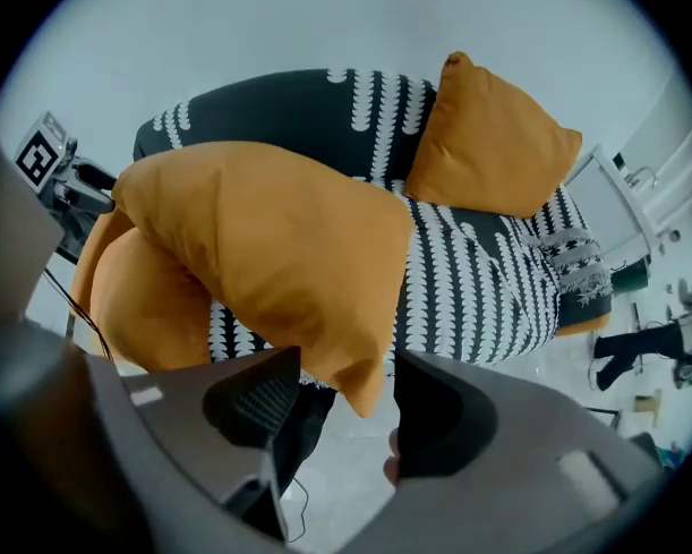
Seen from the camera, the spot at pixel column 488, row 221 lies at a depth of forty-three centimetres.
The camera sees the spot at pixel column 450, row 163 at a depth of thirty-one centimetres.
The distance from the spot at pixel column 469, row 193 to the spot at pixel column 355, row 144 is thirty-three centimetres.
